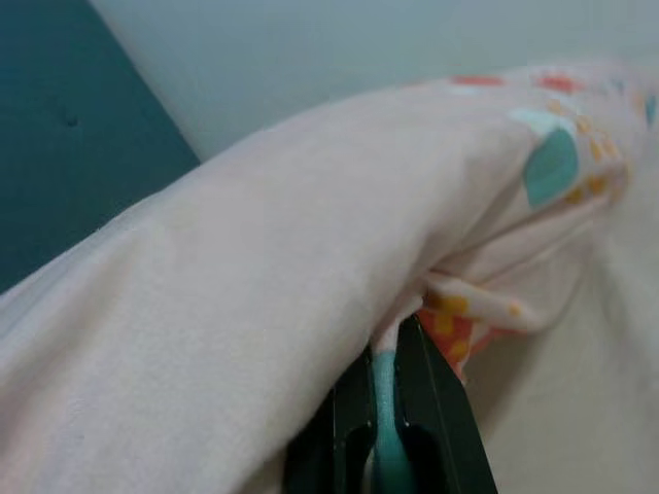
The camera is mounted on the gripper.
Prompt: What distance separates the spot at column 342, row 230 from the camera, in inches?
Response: 3.2 in

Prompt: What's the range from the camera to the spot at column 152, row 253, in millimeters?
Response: 85 mm

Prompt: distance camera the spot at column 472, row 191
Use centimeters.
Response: 9.6 cm

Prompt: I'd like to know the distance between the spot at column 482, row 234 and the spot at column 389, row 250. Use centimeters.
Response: 4.4 cm

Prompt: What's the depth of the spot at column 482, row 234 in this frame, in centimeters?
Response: 10.9 cm

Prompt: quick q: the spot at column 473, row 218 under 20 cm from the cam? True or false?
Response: True

